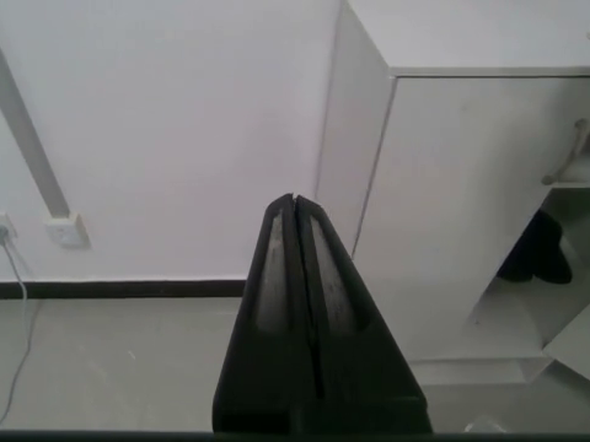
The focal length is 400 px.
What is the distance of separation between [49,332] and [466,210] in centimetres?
113.5

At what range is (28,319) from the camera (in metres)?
1.123

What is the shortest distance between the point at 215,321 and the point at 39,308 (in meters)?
0.538

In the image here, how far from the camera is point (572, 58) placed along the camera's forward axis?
0.504 meters

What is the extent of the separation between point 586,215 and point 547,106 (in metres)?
0.518

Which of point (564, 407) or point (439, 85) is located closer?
point (439, 85)

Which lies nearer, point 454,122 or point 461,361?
point 454,122

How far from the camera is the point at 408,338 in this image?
91.8 centimetres

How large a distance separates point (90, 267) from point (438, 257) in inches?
36.53

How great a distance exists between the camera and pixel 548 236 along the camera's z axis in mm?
940

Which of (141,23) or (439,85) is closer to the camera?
(439,85)

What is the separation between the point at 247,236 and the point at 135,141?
1.241ft

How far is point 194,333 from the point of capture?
1145 millimetres

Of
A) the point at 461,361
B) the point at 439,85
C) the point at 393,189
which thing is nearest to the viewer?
the point at 439,85

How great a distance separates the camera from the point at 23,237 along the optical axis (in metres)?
1.006

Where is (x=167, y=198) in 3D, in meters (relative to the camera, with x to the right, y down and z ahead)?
(-0.315, -0.056, 0.961)

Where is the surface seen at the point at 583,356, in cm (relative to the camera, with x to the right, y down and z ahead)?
(65.3, 31.0, 96.3)

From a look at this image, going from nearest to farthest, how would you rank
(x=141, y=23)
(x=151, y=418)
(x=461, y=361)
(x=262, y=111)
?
(x=141, y=23)
(x=262, y=111)
(x=151, y=418)
(x=461, y=361)

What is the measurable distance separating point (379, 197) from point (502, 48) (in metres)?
0.235

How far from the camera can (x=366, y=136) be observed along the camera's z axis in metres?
0.576

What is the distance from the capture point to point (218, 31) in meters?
0.719

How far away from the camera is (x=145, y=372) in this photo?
105.6 cm

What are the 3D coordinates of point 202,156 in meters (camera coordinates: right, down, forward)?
(-0.212, -0.145, 0.890)
